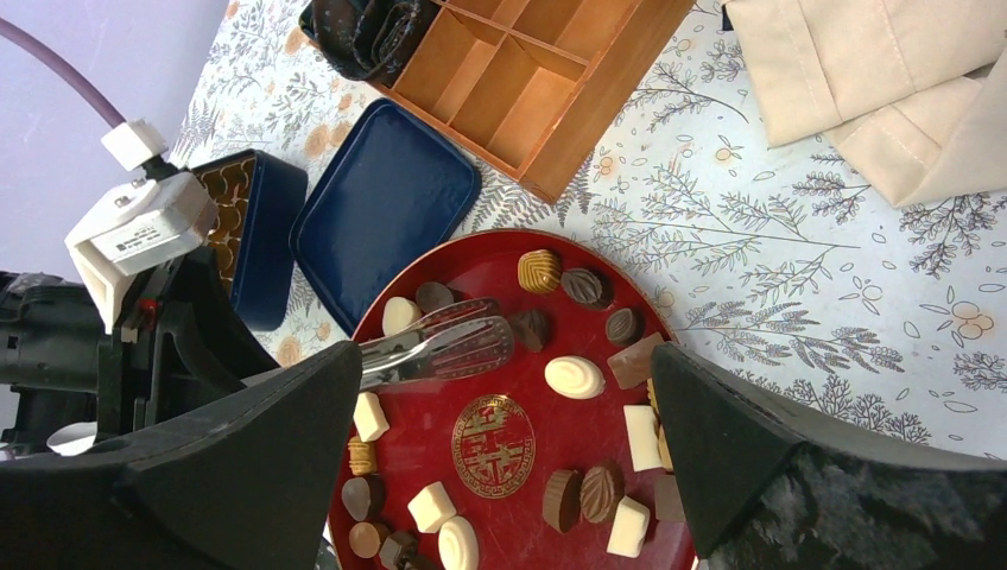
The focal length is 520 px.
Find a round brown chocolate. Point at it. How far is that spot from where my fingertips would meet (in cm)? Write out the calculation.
Where the fingertips would meet: pixel (505, 354), depth: about 14.9 cm
Round brown chocolate: pixel (582, 282), depth: about 33.0 cm
Ahead = object depth - fingertip depth = 33.0 - 14.9 = 18.1 cm
Right of the fingertips: about 4.8 cm
Down from the fingertips: about -2.4 cm
Distance = sqrt(ahead^2 + right^2 + down^2) = sqrt(18.1^2 + 4.8^2 + (-2.4)^2) = 18.9 cm
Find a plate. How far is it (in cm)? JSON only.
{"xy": [494, 462], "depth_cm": 35.3}
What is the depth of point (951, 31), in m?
0.239
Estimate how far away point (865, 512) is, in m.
0.061
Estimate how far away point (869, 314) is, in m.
0.258
